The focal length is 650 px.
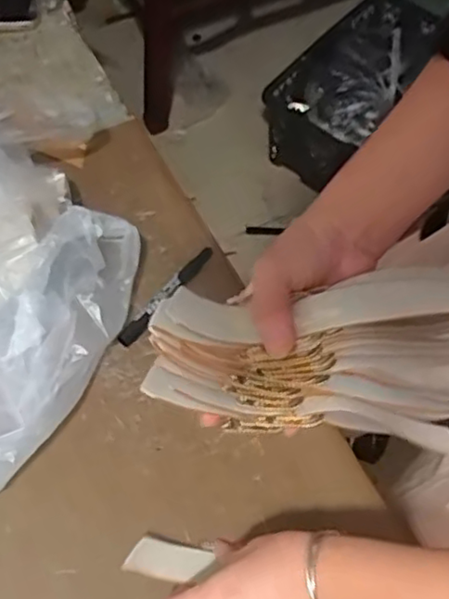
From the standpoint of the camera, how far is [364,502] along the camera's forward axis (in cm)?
52.4

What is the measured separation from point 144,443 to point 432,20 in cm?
154.6

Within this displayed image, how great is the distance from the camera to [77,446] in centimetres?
52.7

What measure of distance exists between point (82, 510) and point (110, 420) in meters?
0.084

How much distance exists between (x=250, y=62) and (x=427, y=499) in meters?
1.592

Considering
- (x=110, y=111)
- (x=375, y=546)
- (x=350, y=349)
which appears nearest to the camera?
(x=375, y=546)

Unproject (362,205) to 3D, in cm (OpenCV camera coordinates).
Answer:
(8.4, -5.5, 44.1)

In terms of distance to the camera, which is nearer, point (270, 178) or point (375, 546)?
point (375, 546)

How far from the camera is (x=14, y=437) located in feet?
1.524

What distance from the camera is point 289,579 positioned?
0.399 meters

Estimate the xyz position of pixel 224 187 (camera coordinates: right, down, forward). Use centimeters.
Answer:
(-1.0, -26.1, 167.2)

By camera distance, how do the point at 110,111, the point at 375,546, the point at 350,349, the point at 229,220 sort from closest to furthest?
1. the point at 375,546
2. the point at 350,349
3. the point at 110,111
4. the point at 229,220

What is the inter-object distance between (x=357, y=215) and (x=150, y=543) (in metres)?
0.274

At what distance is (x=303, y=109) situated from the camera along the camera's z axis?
1.666 metres

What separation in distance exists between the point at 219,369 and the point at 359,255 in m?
0.118

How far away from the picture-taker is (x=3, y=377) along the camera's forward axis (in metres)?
0.527

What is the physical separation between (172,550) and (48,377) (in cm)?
17.1

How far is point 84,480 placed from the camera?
0.511 m

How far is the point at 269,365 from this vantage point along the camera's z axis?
414mm

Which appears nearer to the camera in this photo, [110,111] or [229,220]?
[110,111]

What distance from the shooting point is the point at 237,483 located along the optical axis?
52.7cm

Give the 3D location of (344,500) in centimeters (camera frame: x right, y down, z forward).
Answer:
(9.7, 16.6, 52.3)
